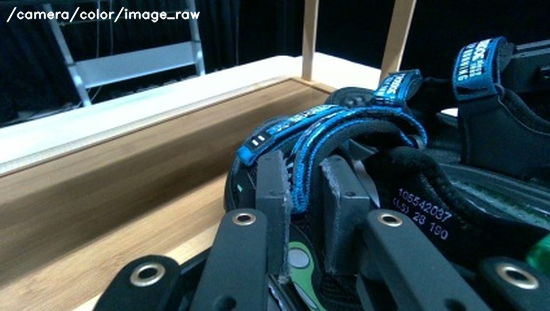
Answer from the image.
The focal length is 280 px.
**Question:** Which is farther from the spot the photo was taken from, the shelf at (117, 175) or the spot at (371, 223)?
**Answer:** the shelf at (117, 175)

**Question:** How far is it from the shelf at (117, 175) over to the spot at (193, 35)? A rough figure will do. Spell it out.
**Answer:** one thousand eight hundred seventy-four millimetres

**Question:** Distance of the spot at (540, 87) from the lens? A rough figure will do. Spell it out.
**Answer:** one hundred sixty-five millimetres

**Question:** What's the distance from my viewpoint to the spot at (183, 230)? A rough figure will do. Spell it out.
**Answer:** two hundred twelve millimetres

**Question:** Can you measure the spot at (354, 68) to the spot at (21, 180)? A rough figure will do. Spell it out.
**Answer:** five hundred eight millimetres

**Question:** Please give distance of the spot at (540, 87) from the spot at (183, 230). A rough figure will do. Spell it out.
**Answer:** two hundred fifty millimetres

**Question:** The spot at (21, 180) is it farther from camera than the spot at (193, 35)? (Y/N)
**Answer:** N

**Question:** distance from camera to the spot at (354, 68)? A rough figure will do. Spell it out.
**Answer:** five hundred twenty-eight millimetres

